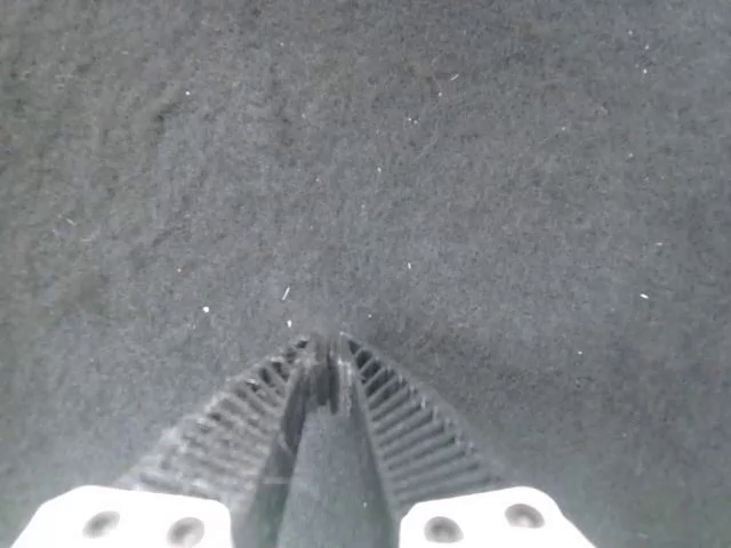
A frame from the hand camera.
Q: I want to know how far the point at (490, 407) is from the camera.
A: About 14.3 cm.
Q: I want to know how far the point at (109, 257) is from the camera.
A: About 14.6 cm.
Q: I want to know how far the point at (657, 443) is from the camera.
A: About 14.0 cm.
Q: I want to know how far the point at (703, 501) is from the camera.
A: About 13.9 cm.
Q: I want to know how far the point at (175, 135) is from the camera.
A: About 14.8 cm.
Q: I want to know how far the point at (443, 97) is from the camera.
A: About 14.8 cm.
